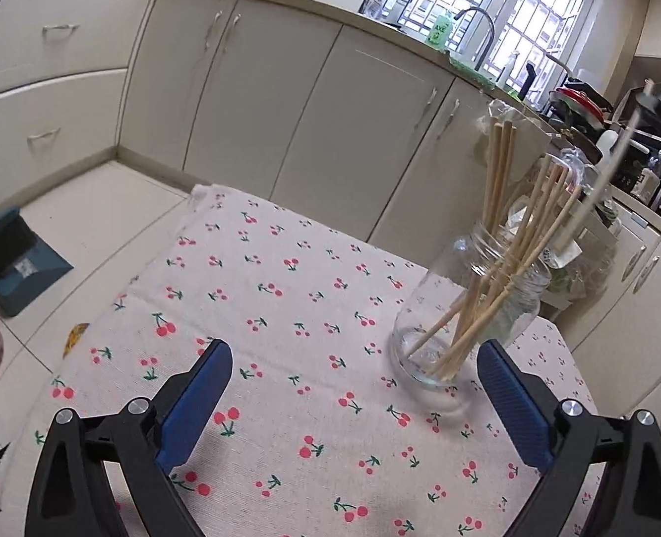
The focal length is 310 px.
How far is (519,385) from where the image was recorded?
7.7 centimetres

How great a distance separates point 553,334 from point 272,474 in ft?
1.382

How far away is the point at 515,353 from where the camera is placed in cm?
29.0

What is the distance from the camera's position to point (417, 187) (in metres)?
0.928

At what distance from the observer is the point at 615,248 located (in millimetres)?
679

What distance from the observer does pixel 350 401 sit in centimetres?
18.0

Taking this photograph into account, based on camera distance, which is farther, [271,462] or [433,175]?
[433,175]

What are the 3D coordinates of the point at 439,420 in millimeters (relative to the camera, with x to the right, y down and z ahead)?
(76, 110, 190)

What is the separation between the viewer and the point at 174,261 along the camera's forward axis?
206 mm

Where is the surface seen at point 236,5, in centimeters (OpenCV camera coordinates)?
(-32.1, -82.7, 66.7)

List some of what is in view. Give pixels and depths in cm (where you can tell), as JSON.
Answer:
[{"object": "green bottle", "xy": [441, 29], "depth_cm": 102.6}, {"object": "small white label", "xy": [23, 268]}, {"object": "white tag", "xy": [564, 251], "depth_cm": 67.0}]

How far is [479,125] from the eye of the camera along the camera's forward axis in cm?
75.2

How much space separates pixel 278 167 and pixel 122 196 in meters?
0.581

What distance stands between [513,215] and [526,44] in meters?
1.140

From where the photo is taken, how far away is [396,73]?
29.42 inches

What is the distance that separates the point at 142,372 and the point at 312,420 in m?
0.098

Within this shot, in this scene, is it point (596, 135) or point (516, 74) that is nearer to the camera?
point (596, 135)

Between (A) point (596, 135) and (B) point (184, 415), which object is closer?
(B) point (184, 415)
